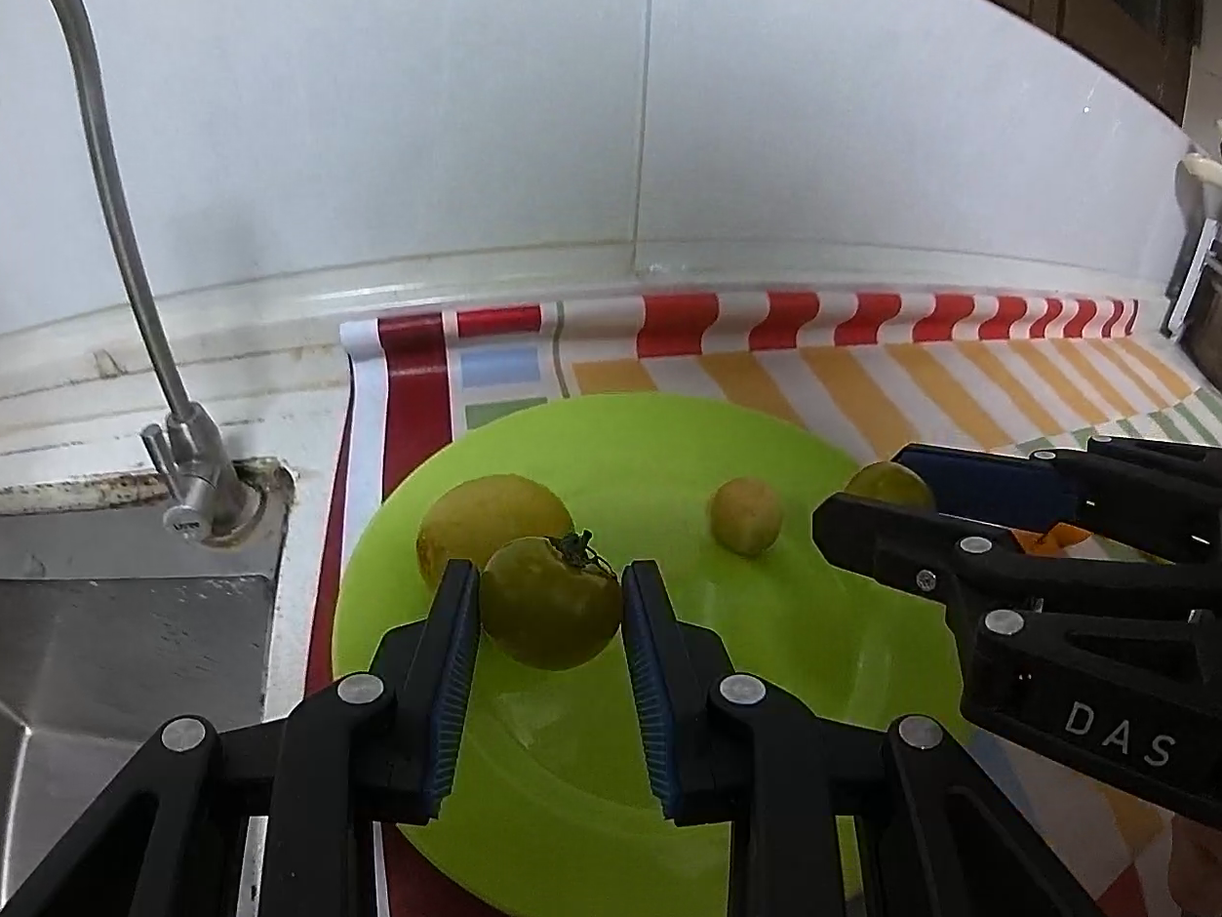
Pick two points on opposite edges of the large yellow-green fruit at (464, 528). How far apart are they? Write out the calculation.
Physical size ≈ 4.6 cm
Edges: (415, 550), (551, 492)
Apparent size = √((551 - 415)² + (550 - 492)²) = 148 px
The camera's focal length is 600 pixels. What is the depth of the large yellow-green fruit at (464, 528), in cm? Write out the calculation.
Distance = focal length × physical size / apparent size = 600 × 4.6 / 148 = 18.6 cm
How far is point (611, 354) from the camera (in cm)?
32.7
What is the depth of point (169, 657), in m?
0.198
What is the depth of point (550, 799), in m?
0.142
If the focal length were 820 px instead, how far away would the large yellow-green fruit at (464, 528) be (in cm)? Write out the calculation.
Distance = focal length × physical size / apparent size = 820 × 4.6 / 148 = 25.5 cm
